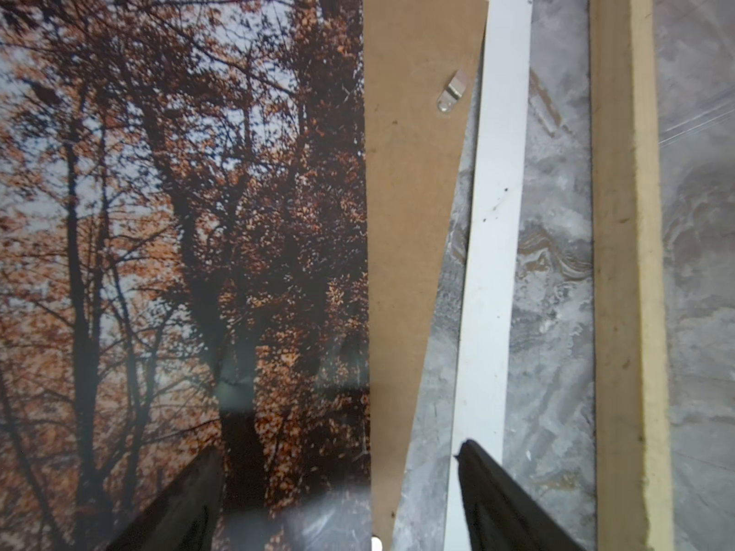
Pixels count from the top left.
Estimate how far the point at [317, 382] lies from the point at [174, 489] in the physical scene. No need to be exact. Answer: 5 centimeters.
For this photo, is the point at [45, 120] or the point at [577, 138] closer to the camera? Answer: The point at [45, 120].
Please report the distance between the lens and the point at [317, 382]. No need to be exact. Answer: 12 centimeters.
